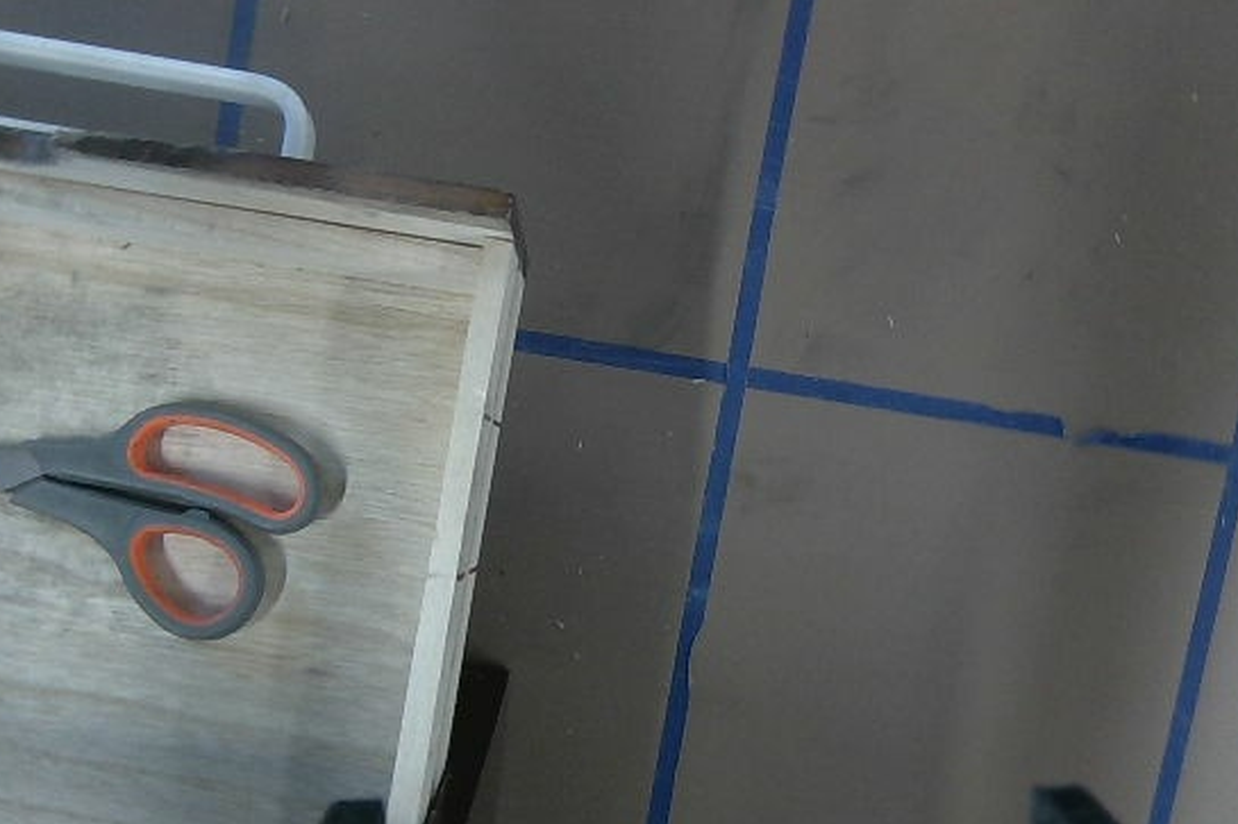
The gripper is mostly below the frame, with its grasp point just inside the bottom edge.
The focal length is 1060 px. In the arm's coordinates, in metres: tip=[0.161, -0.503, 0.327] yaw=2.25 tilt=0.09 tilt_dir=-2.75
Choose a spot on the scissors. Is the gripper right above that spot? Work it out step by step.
Scissors: pixel (126, 486)
Going straight down, the gripper lands at: (638, 542)
Error right in the image ≈ -0.179 m
Error up in the image ≈ 0.039 m
Image right, in the arm's axes = (cos(yaw), sin(yaw)) = (cos(2.25), sin(2.25)) = (-0.628, 0.778)
Image up, in the arm's axes = (-sin(yaw), cos(yaw)) = (-0.778, -0.628)
Move = error right × image right + error up × image up = -0.179 × (-0.628, 0.778) + 0.039 × (-0.778, -0.628) = (0.082, -0.164) m
New position = tip + move = (0.161, -0.503) + (0.082, -0.164) = (0.243, -0.667) m
Length of the move = √(0.082² + (-0.164)²) = 0.183 m
Lined up (within 0.02 m)? 0.183 ≥ 0.02, so no
